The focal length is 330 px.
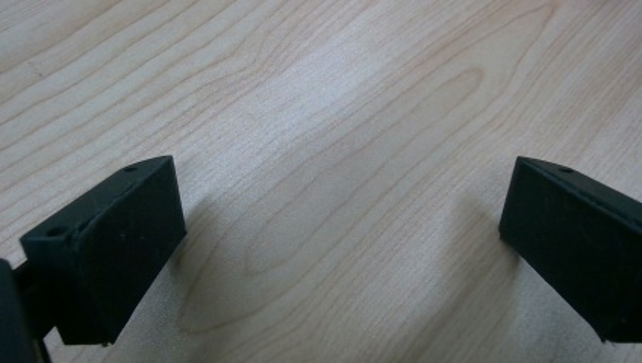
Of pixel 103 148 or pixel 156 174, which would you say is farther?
pixel 103 148

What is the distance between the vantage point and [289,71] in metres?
0.116

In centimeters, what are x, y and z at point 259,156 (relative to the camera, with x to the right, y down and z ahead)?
(-1.9, -0.8, 10.4)

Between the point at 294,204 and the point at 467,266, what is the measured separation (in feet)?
0.172

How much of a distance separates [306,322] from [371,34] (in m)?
0.102

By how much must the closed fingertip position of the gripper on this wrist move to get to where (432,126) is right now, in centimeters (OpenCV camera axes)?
(3.2, -1.4, 0.1)

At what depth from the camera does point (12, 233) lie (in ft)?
0.308

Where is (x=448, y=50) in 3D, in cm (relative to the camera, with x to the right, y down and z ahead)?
(4.7, -4.8, 12.1)

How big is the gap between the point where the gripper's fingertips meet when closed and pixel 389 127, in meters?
0.022

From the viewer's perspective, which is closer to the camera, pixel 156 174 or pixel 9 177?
pixel 156 174

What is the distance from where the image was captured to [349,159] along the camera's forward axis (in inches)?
4.09

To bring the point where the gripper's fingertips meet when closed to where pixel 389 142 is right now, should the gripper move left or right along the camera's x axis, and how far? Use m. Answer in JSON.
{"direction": "right", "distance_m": 0.018}

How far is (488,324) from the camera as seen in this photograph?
0.087 m

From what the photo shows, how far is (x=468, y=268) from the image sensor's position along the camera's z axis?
0.302 ft

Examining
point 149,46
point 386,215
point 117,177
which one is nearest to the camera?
point 117,177

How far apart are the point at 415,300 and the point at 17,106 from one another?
0.141 metres

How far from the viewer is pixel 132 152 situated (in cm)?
10.4

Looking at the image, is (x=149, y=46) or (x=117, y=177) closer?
(x=117, y=177)

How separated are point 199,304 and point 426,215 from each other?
6.9 centimetres

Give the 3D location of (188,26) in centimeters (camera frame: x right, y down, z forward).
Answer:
(-5.0, -5.9, 12.4)

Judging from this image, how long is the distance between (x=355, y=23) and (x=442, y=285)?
0.321 ft

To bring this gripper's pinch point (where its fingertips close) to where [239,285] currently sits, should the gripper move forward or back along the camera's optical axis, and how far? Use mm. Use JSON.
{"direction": "back", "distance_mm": 18}

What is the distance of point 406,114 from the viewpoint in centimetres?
11.0

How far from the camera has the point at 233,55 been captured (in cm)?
11.9

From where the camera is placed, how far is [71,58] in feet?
0.385

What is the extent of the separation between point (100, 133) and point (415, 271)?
10.7 centimetres

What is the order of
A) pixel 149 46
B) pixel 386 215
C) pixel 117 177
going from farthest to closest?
1. pixel 149 46
2. pixel 386 215
3. pixel 117 177
